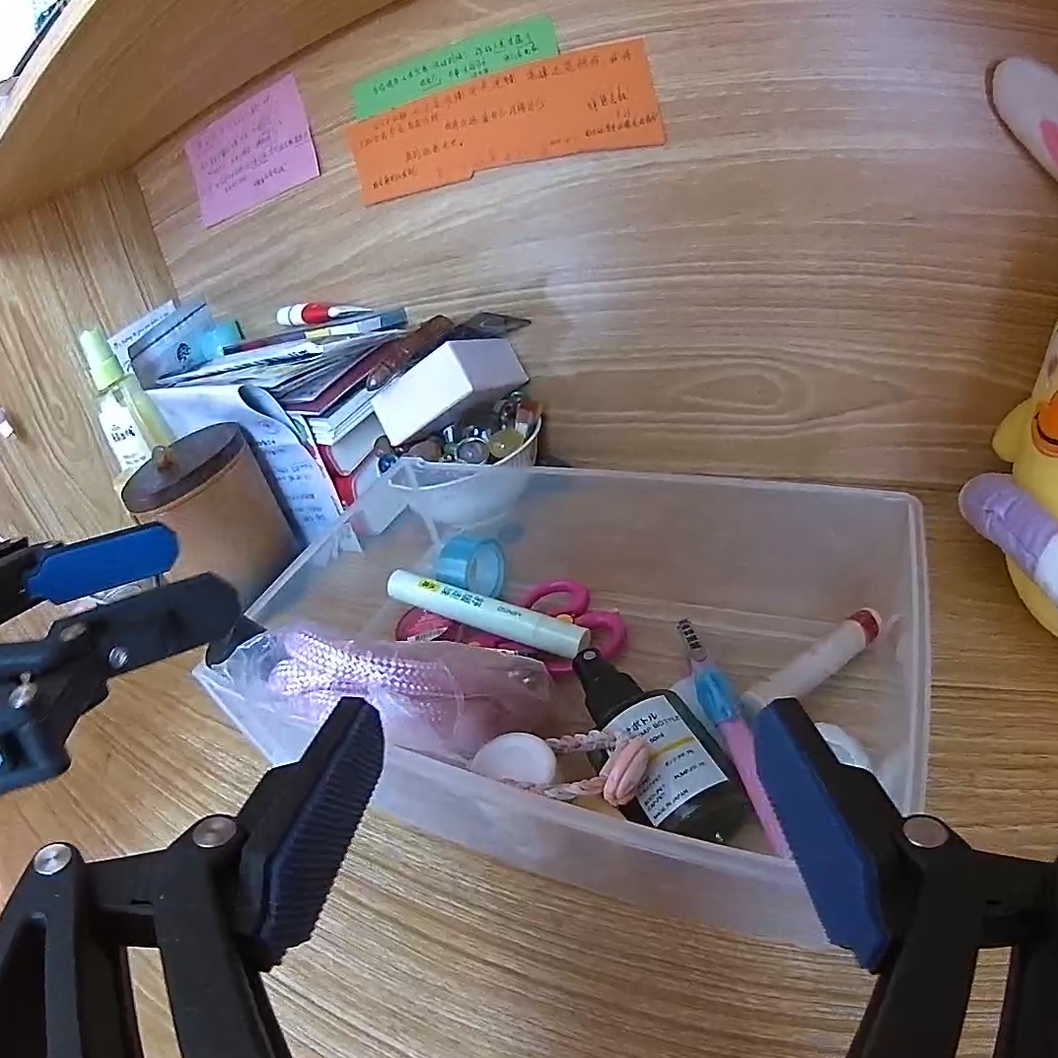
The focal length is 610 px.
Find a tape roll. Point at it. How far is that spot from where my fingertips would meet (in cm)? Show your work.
Where the fingertips would meet: at (570, 722), depth ≈ 12.9 cm
Tape roll: at (469, 561), depth ≈ 30.4 cm
Forward = object depth - fingertip depth = 30.4 - 12.9 = 17.5 cm
Right of the fingertips ≈ -4.9 cm
Down from the fingertips ≈ -3.3 cm
Distance = √(forward² + right² + down²) = √(17.5² + (-4.9)² + (-3.3)²) = 18.5 cm
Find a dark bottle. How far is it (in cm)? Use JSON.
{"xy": [688, 793], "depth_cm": 17.4}
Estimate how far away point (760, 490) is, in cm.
24.0
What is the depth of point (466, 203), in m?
0.333
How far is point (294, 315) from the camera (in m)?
0.415
